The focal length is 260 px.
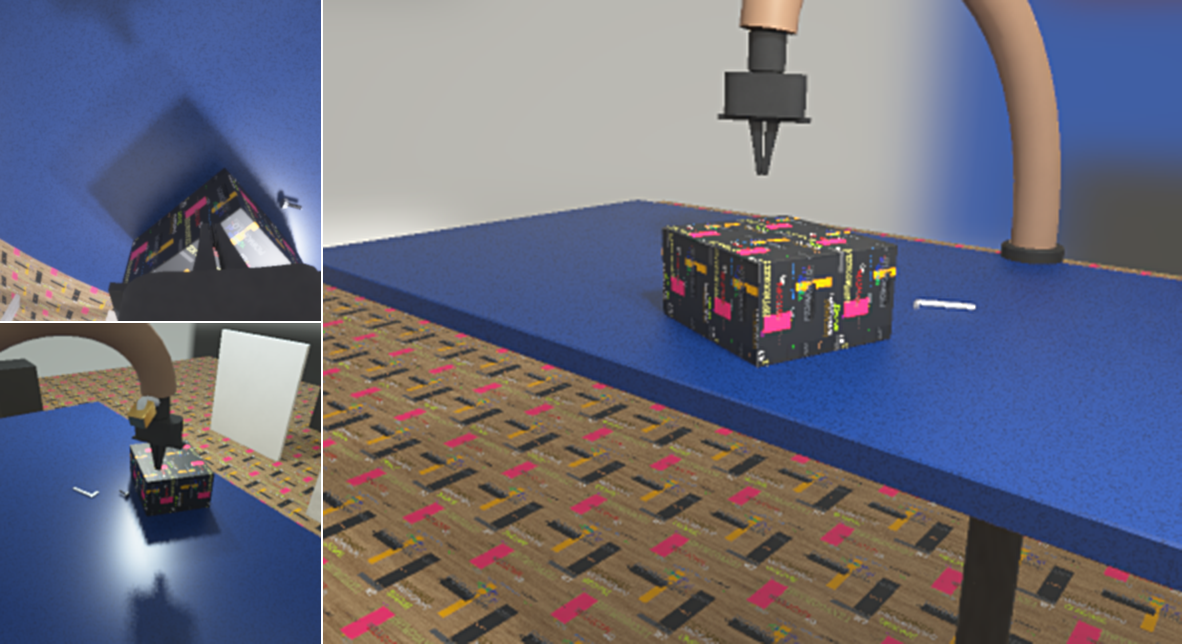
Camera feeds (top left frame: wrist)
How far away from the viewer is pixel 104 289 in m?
0.382

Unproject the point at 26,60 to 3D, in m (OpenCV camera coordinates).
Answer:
(-0.167, -0.124, 0.272)

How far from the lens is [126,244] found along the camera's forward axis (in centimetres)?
34.5

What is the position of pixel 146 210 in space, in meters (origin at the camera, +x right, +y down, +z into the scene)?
(-0.019, 0.064, 0.323)

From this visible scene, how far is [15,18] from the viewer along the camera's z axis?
25.5 cm

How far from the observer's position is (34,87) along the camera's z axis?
28.3cm

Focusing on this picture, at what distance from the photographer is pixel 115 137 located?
0.969 feet

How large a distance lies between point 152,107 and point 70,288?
1708 millimetres

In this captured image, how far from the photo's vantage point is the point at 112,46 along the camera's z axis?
261mm

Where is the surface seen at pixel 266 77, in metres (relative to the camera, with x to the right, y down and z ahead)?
(0.114, -0.094, 0.257)

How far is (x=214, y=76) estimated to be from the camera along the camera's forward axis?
0.263 metres

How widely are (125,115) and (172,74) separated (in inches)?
2.70

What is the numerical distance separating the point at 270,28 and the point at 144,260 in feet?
0.957

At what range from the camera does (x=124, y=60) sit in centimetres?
26.6

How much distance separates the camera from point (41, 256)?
371mm
